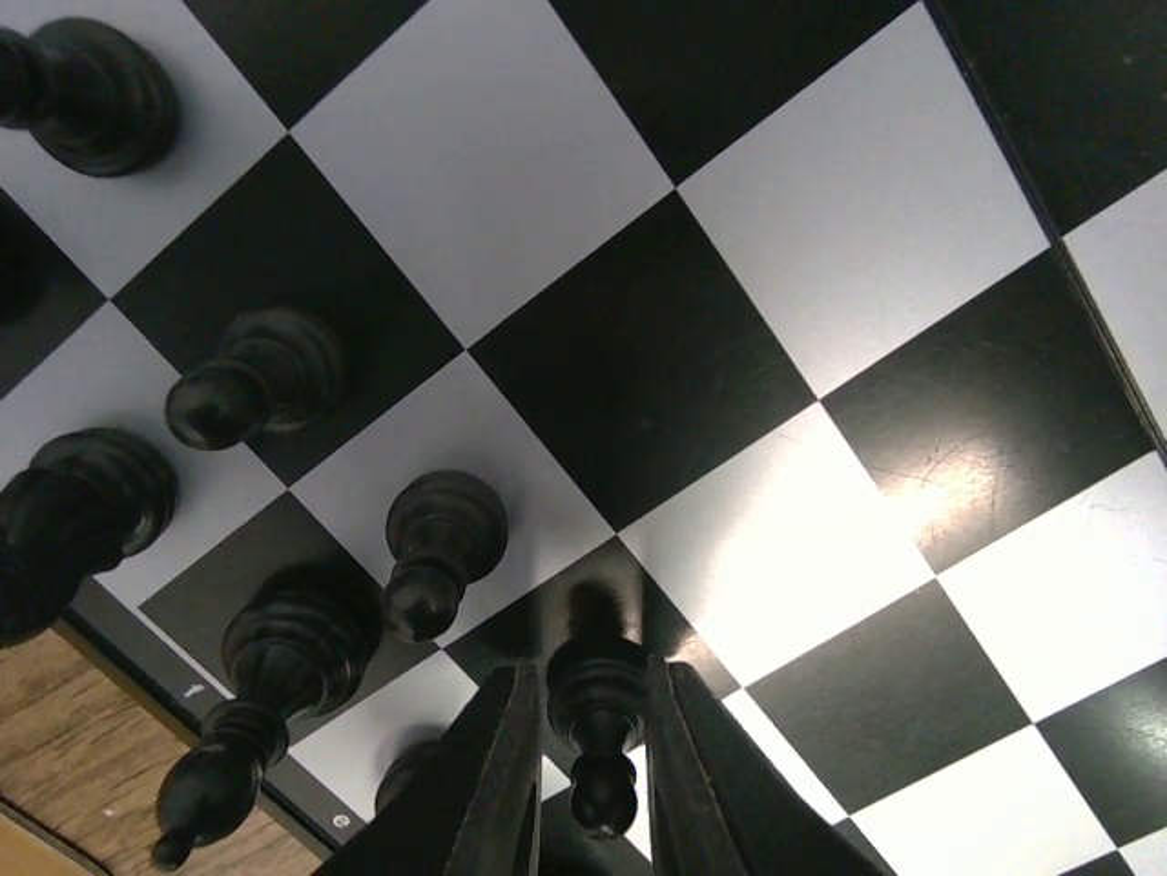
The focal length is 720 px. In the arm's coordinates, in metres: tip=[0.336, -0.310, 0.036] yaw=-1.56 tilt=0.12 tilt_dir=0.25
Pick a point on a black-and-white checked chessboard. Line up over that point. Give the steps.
Black-and-white checked chessboard: pixel (712, 274)
Spot straight below the gripper: (595, 704)
Error right in the image ≈ 0.014 m
Error up in the image ≈ 0.055 m
Image right, in the arm's axes = (cos(yaw), sin(yaw)) = (cos(-1.56), sin(-1.56)) = (0.011, -1.000)
Image up, in the arm's axes = (-sin(yaw), cos(yaw)) = (1.000, 0.011)
Move = error right × image right + error up × image up = 0.014 × (0.011, -1.000) + 0.055 × (1.000, 0.011) = (0.055, -0.013) m
Target = tip + move = (0.336, -0.310) + (0.055, -0.013) = (0.391, -0.323) m
Length of the move = √(0.055² + (-0.013)²) = 0.057 m
Lined up to begin with (within 0.02 m)? 0.057 ≥ 0.02, so no
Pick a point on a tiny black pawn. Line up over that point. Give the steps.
Tiny black pawn: pixel (447, 519)
Spot straight below the gripper: (595, 704)
Error right in the image ≈ -0.019 m
Error up in the image ≈ 0.026 m
Image right, in the arm's axes = (cos(yaw), sin(yaw)) = (cos(-1.56), sin(-1.56)) = (0.011, -1.000)
Image up, in the arm's axes = (-sin(yaw), cos(yaw)) = (1.000, 0.011)
Move = error right × image right + error up × image up = -0.019 × (0.011, -1.000) + 0.026 × (1.000, 0.011) = (0.026, 0.019) m
Target = tip + move = (0.336, -0.310) + (0.026, 0.019) = (0.362, -0.291) m
Length of the move = √(0.026² + 0.019²) = 0.032 m
Lined up to begin with (within 0.02 m)? 0.032 ≥ 0.02, so no
